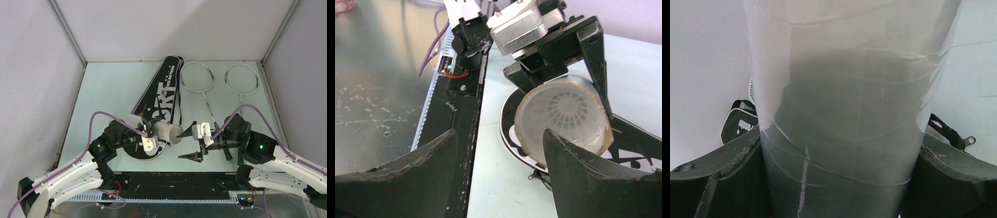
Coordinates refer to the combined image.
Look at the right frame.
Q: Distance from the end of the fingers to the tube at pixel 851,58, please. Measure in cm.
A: Approx. 9.5 cm
